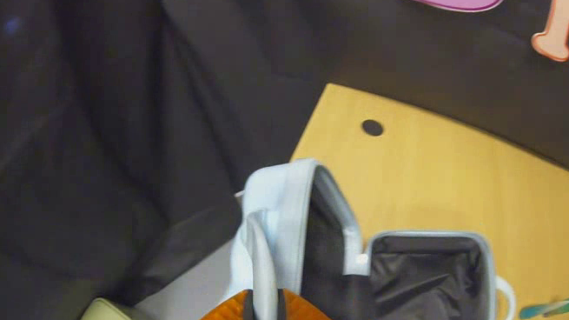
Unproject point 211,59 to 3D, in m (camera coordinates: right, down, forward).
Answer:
(-0.196, -0.316, 0.702)

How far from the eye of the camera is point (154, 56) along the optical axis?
23.40 inches

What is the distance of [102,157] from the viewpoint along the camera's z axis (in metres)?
0.541

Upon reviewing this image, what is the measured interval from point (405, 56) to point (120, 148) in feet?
2.373

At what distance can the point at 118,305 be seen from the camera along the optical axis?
0.686m

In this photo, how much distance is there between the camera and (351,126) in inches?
25.04

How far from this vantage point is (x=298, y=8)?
1.755 feet

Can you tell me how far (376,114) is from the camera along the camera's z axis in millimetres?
665

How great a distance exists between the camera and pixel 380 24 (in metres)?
0.503

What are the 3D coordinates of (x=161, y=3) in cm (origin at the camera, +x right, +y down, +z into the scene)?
(-28.5, -43.5, 52.0)

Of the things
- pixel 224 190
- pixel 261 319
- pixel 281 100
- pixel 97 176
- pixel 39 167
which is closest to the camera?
pixel 261 319

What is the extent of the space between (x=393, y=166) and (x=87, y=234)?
2.447 ft

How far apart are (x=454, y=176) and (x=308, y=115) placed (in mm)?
480

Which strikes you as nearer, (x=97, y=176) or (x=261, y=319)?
(x=261, y=319)

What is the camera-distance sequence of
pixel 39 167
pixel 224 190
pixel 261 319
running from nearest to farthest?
pixel 261 319
pixel 39 167
pixel 224 190

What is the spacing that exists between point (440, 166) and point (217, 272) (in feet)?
3.133

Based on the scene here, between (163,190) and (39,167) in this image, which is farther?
(163,190)

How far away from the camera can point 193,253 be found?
41.24 inches

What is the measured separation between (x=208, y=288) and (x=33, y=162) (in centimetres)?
89.4

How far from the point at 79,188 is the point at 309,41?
2.146 feet

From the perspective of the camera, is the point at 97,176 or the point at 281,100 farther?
the point at 281,100

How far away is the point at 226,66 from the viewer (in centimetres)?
73.0

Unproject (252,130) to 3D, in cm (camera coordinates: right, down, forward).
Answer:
(-11.0, -11.8, 95.0)
